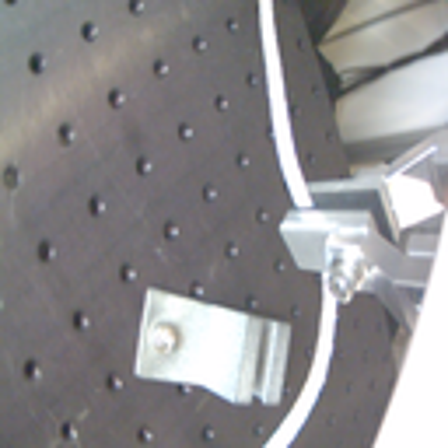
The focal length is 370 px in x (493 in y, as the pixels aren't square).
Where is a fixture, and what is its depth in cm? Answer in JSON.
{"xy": [215, 348], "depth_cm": 16.4}
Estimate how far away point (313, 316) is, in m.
0.218
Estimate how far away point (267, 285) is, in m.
0.195
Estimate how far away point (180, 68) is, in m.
0.164
